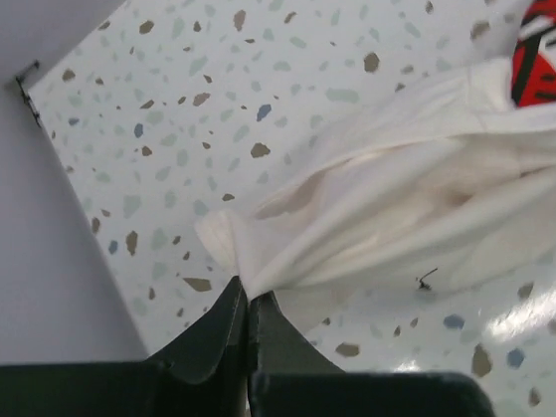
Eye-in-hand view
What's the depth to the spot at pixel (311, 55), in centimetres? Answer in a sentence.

The distance between the lens and the spot at pixel (311, 55) is 37.6 centimetres.

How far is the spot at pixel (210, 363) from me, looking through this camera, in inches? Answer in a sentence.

The spot at pixel (210, 363) sits 2.8 inches from the camera.

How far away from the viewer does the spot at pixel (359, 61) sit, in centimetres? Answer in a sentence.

The spot at pixel (359, 61) lies at roughly 36.2 centimetres from the camera.

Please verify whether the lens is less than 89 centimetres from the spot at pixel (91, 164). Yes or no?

yes

